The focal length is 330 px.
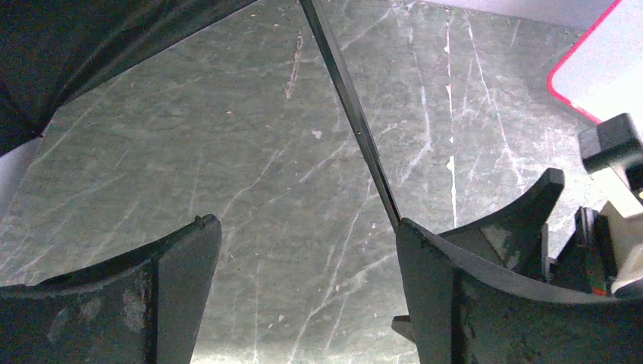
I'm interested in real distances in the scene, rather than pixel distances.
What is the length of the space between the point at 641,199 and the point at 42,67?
0.560 m

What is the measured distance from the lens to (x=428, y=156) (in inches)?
16.78

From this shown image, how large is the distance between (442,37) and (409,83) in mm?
111

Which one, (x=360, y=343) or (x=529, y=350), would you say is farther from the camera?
(x=360, y=343)

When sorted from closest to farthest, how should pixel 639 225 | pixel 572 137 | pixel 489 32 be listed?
pixel 639 225 → pixel 572 137 → pixel 489 32

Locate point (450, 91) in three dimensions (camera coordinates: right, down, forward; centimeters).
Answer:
(18.6, -13.3, 46.7)

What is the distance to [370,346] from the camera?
1.113 feet

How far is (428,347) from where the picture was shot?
104mm

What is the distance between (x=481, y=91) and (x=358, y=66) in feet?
0.604

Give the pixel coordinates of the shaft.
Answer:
[352,121]

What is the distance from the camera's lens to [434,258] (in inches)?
3.95

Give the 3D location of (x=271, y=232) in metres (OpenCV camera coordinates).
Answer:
(-0.056, 0.055, 0.372)

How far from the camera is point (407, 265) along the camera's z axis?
0.129 m

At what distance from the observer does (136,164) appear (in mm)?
385

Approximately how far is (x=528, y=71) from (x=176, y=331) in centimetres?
57.9

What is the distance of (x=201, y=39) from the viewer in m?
0.458

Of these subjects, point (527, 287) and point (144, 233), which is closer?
point (527, 287)

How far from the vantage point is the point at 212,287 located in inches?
13.60
